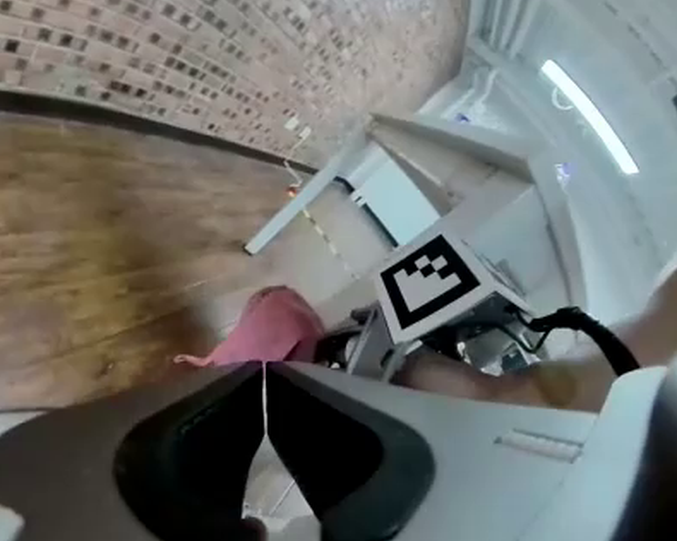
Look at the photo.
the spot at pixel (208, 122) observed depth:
113.8cm.
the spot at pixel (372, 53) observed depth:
155.6cm.
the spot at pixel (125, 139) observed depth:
76.7cm.
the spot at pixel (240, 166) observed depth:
151.2cm.
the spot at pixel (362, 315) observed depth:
19.6cm.
